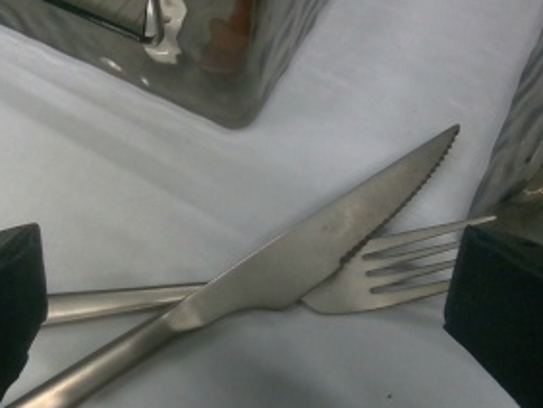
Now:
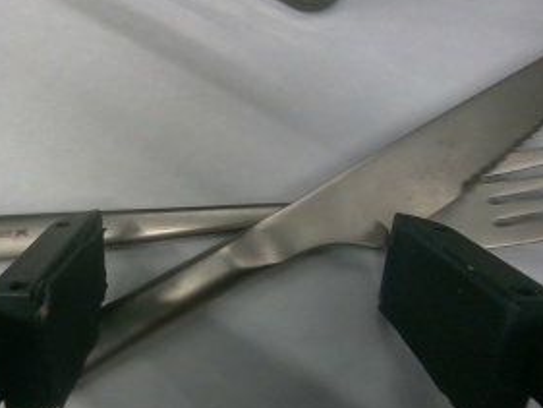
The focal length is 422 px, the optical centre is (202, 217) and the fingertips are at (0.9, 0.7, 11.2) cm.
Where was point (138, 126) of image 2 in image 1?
[101, 222]
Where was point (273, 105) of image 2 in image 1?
[205, 202]
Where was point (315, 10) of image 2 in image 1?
[238, 128]
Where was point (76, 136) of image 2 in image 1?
[53, 231]
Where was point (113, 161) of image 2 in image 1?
[82, 251]
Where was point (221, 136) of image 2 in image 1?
[165, 228]
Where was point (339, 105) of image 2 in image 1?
[254, 200]
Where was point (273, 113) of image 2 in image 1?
[205, 208]
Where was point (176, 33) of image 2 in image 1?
[132, 148]
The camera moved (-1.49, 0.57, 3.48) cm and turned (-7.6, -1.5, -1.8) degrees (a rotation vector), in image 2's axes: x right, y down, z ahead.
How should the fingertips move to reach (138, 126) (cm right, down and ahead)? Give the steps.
In image 1: (101, 222)
Lens distortion: small
With the camera's turn undone = (101, 222) rotated by (7.6, 1.5, 1.8) degrees = (113, 163)
Disparity in y = 163 - 126 = 37 px
Pixels from centre = 163 - 217 = -54 px
Depth = (focal length * move down - pixels from centre * move ahead) / disparity = (422 * 0.57 - (-54) * 3.48) / 37 = (240.54 - (-187.92)) / 37 = 428.46 / 37 = 11.6 cm
Right of the camera = (x - centre x) * depth / focal length = (138 - 202) * 11.6 / 422 = -1.8 cm
Down from the camera = (y - centre y) * depth / focal length = (126 - 217) * 11.6 / 422 = -2.5 cm
Offset = (right, down, depth) - fingertips = (-1.8, -2.5, 11.6) - (0.9, 0.7, 11.2) = (-2.7, -3.2, 0.4) cm
Would the fingertips close on that exact spot? no
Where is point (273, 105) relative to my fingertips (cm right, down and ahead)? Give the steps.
In image 1: (205, 202)
Lens distortion: small
With the camera's turn undone = (205, 202) rotated by (7.6, 1.5, 1.8) degrees = (218, 146)
Disparity in x = 218 - 273 = -55 px
Pixels from centre = 218 - 202 = 16 px
Depth = (focal length * move right - pixels from centre * move ahead) / disparity = (422 * (-1.49) - 16 * 3.48) / (-55) = (-628.78 - 55.68) / (-55) = -684.46 / (-55) = 12.4 cm
Right of the camera = (x - centre x) * depth / focal length = (273 - 202) * 12.4 / 422 = 2.1 cm
Down from the camera = (y - centre y) * depth / focal length = (105 - 217) * 12.4 / 422 = -3.3 cm
Offset = (right, down, depth) - fingertips = (2.1, -3.3, 12.4) - (0.9, 0.7, 11.2) = (1.2, -4.0, 1.2) cm
Would the fingertips close on that exact spot? no
